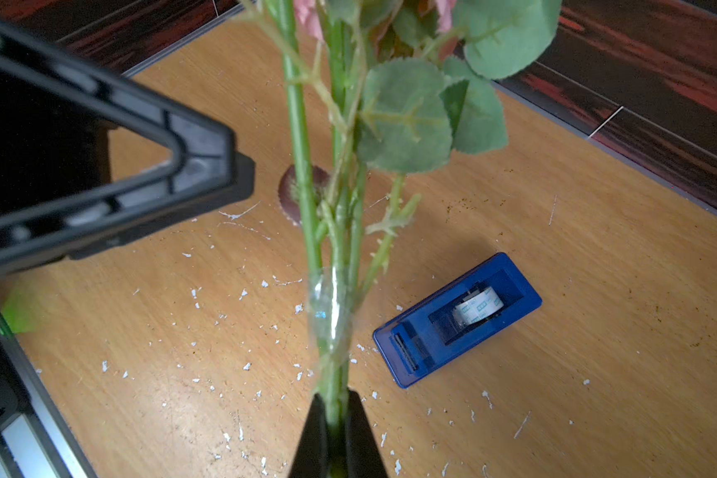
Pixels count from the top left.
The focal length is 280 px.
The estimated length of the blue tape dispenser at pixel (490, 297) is 15.6 cm.
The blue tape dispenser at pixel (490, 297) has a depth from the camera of 25.4 cm.
